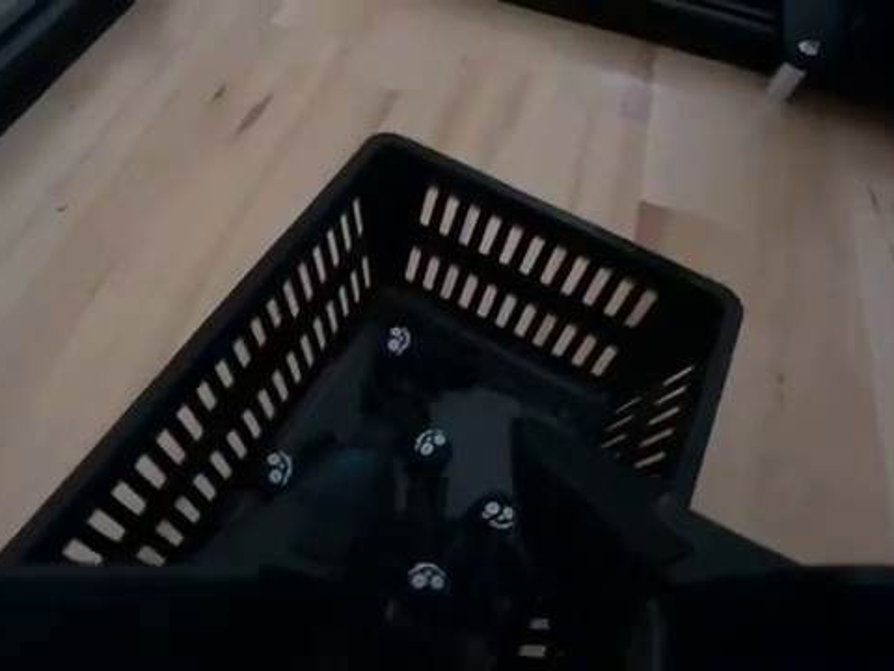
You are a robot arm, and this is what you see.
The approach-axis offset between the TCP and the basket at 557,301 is 8 centimetres.
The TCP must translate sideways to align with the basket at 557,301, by 3 centimetres right.
